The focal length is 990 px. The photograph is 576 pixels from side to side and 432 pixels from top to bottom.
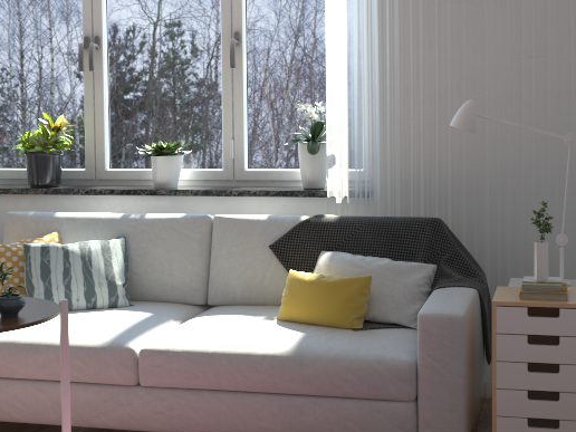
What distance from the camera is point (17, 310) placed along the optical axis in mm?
3127

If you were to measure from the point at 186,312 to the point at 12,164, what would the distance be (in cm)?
162

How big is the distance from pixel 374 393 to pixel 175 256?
4.37 ft

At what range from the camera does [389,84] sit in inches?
176

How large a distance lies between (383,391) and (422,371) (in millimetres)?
157

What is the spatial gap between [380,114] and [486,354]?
1.17 m

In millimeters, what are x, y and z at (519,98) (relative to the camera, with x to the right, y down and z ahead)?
(1022, -516, 4308)

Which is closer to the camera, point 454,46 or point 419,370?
point 419,370

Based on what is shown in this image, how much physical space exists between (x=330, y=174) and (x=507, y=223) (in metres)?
0.84

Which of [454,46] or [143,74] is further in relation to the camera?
[143,74]

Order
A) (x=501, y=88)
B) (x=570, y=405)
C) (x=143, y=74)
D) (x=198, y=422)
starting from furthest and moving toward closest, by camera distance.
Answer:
(x=143, y=74), (x=501, y=88), (x=198, y=422), (x=570, y=405)

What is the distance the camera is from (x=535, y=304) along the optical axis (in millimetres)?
3379

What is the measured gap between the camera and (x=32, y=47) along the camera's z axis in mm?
5286

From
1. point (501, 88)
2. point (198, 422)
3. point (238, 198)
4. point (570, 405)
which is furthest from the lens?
point (238, 198)

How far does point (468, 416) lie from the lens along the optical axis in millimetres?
3542

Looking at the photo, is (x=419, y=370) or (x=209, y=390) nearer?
(x=419, y=370)

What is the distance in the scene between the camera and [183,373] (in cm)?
371

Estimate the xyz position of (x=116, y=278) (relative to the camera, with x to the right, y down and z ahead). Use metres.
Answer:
(-0.75, 0.27, 4.37)

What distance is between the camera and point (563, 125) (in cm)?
430

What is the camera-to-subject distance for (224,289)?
4417 millimetres

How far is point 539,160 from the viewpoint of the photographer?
4.33 m

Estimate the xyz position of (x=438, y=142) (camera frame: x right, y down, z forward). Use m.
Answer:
(0.68, -0.33, 4.45)

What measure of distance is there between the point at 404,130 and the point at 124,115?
1.57 metres
